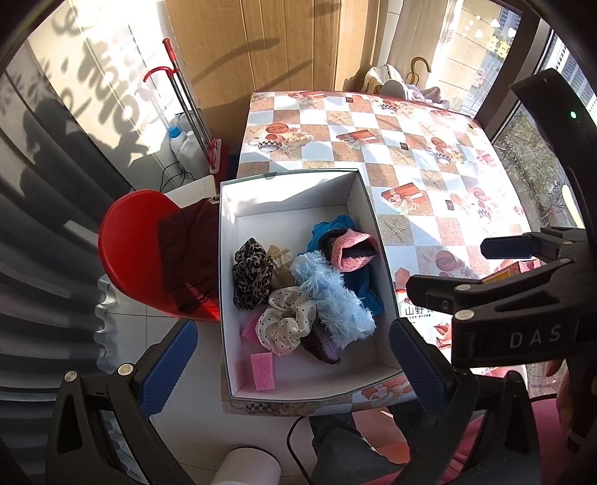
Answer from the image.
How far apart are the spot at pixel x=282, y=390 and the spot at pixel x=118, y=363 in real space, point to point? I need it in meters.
1.049 m
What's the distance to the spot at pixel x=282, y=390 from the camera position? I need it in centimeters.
24.9 cm
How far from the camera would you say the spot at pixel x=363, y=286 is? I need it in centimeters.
29.0 cm
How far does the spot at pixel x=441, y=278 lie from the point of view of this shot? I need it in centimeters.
9.9 cm
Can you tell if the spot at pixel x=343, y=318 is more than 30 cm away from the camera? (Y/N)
N
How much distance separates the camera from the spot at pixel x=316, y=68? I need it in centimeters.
56.4 cm
